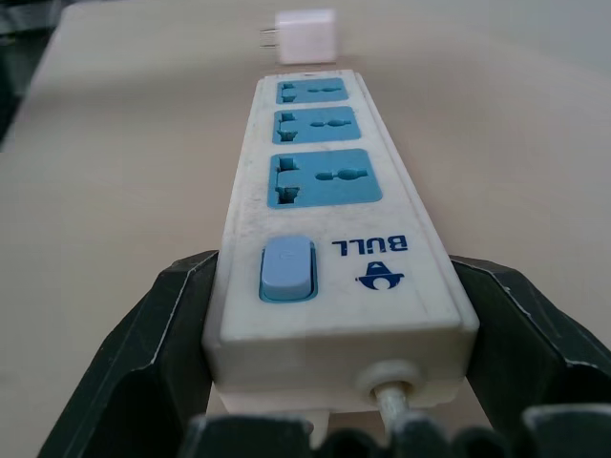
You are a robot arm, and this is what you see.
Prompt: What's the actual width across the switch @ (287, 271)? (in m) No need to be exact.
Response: About 0.01 meters.

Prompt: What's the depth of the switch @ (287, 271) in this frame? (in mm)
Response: About 80 millimeters.

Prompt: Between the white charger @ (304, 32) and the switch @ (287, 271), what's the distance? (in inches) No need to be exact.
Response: About 9 inches.

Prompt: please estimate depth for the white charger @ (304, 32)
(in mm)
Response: About 250 millimeters.

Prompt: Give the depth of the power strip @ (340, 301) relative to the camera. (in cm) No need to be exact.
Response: About 8 centimeters.

